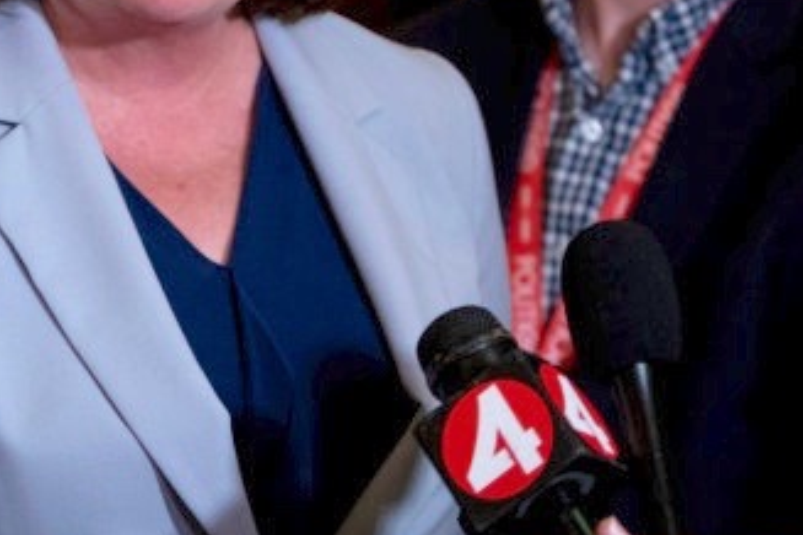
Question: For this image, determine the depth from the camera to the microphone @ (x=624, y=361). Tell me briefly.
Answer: The camera is 1.38 m from the microphone @ (x=624, y=361).

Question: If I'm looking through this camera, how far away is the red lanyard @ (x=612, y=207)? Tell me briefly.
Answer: Depth: 1.74 m.

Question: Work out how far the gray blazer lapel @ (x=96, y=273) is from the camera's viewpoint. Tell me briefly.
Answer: About 1.50 m from the camera.

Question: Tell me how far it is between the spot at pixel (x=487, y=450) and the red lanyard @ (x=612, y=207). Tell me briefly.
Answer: Close to 0.43 m.

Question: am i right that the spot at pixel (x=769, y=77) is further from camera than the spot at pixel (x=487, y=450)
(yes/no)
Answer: Yes.

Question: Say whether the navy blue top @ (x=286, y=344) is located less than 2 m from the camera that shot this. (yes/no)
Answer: Yes.

